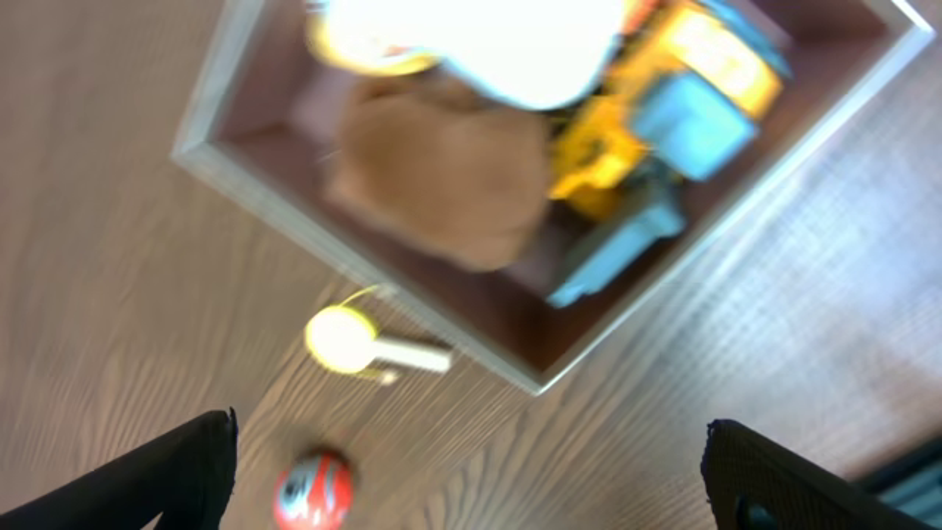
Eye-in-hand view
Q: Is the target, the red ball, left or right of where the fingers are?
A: Left, no doubt.
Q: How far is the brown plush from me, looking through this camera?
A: Looks like 19.5 cm.
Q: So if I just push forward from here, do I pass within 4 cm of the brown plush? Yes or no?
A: Yes
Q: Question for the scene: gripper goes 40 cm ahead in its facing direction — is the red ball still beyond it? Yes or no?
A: No
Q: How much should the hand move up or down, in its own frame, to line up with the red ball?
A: Just 23.3 cm down.
